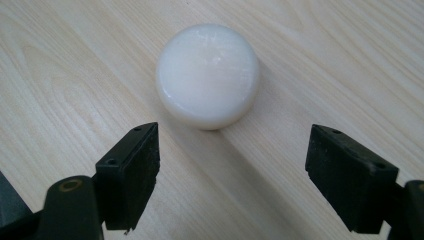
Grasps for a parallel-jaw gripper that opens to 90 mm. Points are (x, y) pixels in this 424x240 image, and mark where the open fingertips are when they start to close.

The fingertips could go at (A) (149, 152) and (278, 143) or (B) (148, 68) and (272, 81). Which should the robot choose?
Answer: B

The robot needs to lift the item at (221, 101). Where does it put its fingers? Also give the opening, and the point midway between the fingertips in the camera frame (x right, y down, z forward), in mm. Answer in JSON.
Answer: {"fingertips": [[147, 91], [270, 80]], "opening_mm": 88, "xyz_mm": [-2, -24, 155]}

